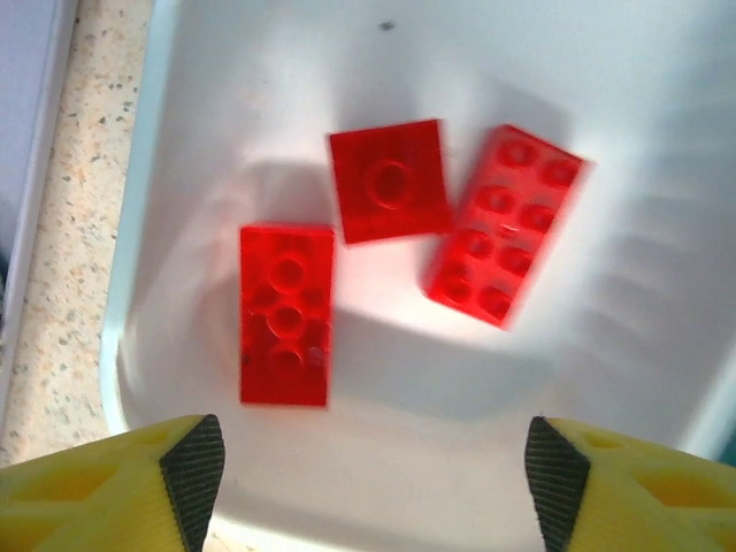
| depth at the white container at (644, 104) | 6.3 inches |
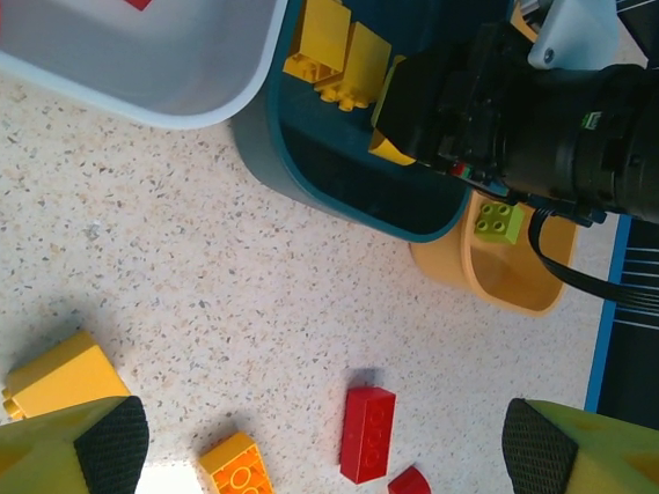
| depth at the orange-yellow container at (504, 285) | 16.9 inches |
